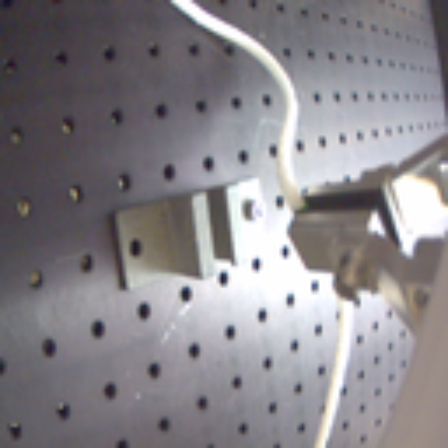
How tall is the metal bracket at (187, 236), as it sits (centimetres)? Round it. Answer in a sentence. It stands 3 centimeters high.
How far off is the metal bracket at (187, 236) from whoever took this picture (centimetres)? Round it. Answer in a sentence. The depth is 17 centimeters.
